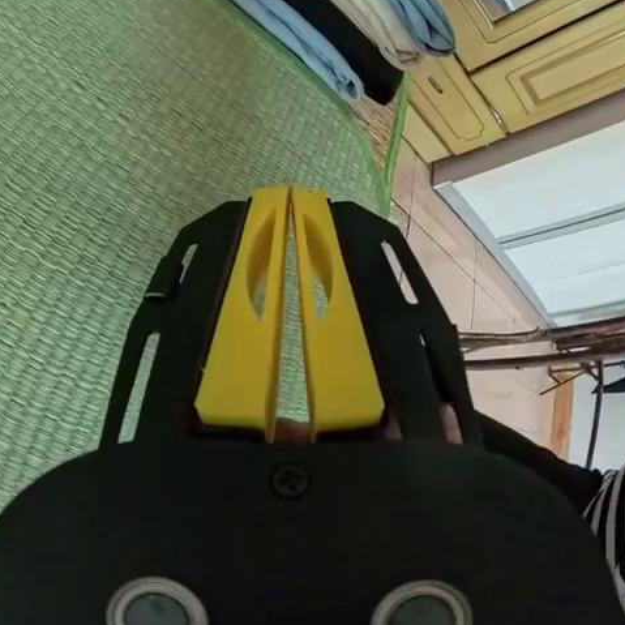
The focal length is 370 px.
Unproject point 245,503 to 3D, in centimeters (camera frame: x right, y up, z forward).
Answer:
(-1.0, -3.0, 5.5)

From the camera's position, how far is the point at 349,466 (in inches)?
2.31

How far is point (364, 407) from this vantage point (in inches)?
2.81

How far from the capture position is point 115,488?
53 mm

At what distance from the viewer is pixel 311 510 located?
5.4 centimetres

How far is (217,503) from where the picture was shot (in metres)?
0.05

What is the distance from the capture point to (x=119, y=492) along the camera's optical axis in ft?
0.17

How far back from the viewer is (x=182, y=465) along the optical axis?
0.06m

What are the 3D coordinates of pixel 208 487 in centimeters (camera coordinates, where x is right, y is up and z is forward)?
(-1.6, -2.9, 5.5)

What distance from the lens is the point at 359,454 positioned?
0.197 ft

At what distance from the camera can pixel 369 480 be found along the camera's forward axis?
0.06 meters

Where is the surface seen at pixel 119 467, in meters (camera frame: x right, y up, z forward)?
(-0.031, -0.028, 0.055)
